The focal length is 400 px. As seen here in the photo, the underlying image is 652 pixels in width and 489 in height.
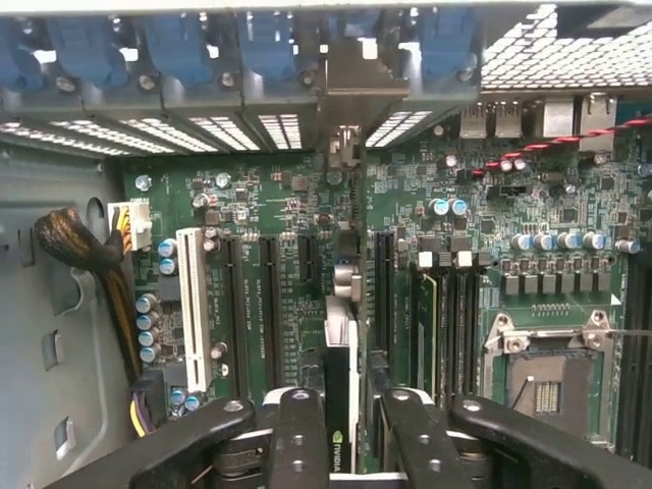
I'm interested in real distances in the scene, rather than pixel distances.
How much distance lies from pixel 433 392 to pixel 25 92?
20.2 cm

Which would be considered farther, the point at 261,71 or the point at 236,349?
the point at 236,349

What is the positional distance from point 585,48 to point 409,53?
0.227 ft

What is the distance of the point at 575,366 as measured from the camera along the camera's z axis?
0.750 ft

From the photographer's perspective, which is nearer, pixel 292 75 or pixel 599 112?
pixel 292 75

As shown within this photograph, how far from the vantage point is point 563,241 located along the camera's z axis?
8.48 inches

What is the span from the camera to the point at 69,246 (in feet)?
0.48

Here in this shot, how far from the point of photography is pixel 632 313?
22.7 cm

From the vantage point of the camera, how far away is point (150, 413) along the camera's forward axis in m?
0.20

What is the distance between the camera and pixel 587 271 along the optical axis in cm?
22.3

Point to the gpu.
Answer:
(338, 409)

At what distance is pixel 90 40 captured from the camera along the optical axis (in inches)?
3.38

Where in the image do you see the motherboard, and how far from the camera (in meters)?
[489, 256], 0.201 meters

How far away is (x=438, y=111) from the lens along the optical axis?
0.391ft

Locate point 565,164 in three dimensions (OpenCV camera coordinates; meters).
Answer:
(0.131, -0.046, 0.216)

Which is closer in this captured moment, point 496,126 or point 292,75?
point 292,75

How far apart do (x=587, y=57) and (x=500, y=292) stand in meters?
0.13

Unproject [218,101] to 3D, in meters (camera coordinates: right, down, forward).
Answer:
(-0.027, -0.038, 0.103)

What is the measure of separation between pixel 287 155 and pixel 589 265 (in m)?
0.18
